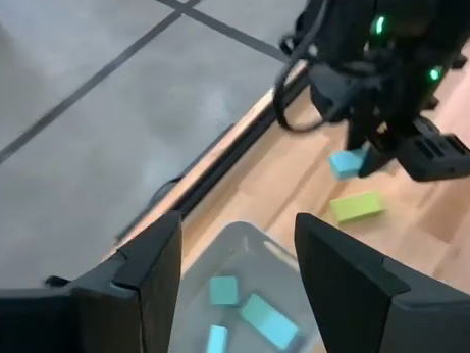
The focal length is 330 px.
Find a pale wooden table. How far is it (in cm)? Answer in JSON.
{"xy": [461, 190], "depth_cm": 42.5}
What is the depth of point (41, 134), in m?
1.719
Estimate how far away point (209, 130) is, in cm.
158.5
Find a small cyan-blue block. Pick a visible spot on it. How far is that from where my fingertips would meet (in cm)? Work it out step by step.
Where the fingertips would meet: pixel (249, 229), depth ≈ 11.0 cm
Small cyan-blue block: pixel (346, 164), depth ≈ 36.5 cm
Ahead = object depth − fingertip depth = 36.5 − 11.0 = 25.5 cm
Right of the fingertips ≈ 13.1 cm
Down from the fingertips ≈ -2.7 cm
Straight-line distance = √(ahead² + right² + down²) = √(25.5² + 13.1² + (-2.7)²) = 28.8 cm
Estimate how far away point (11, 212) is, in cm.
150.6
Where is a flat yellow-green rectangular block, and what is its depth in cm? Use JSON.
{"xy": [358, 206], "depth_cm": 41.6}
